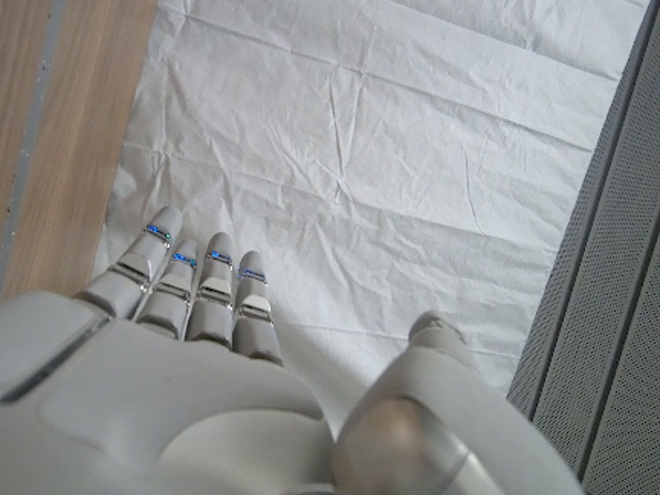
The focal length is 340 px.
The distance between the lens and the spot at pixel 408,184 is 63.3 cm.
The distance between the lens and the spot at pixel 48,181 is 26.6 cm.
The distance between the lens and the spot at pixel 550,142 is 73.0 cm.
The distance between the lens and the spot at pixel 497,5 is 65.8 cm.
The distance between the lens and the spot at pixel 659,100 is 143.1 cm.
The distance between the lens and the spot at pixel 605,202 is 148.7 cm.
